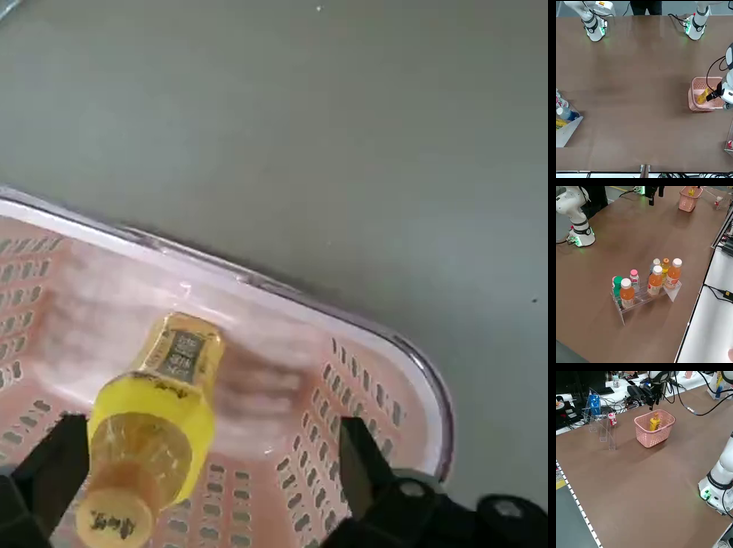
**Tell me the distance from the viewpoint to the spot at pixel 428,172. Spell it out.**
thirty-eight centimetres

**For my depth test, please say which of the pink basket @ 392,342 and the spot at pixel 523,113 is the farther object.**
the spot at pixel 523,113

**Need depth of the yellow drink @ 153,428 from the camera. Spell it out.**
twenty centimetres

